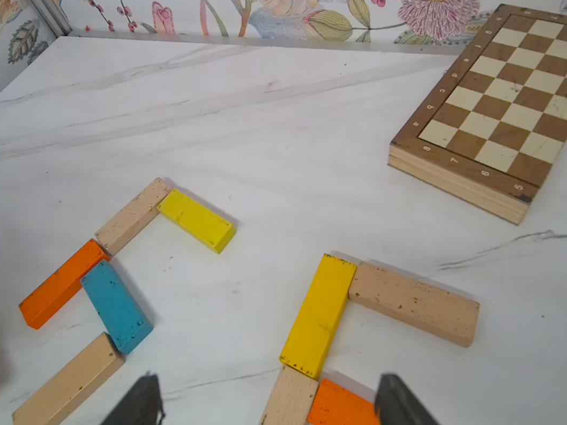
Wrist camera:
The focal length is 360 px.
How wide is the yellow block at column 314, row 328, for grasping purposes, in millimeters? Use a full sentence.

The real-world width of the yellow block at column 314, row 328 is close to 31 mm.

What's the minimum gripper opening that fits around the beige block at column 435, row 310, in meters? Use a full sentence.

The beige block at column 435, row 310 is approximately 0.032 m in width.

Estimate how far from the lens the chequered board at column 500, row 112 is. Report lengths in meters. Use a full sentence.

Looking through the camera, the chequered board at column 500, row 112 is about 0.334 m away.

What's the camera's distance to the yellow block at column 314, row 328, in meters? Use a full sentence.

The yellow block at column 314, row 328 is at a depth of 0.278 m.

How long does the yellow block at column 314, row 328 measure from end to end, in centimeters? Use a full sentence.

From one end to the other, the yellow block at column 314, row 328 is roughly 8.9 cm.

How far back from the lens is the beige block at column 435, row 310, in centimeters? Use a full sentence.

The camera is separated from the beige block at column 435, row 310 by 26.6 cm.

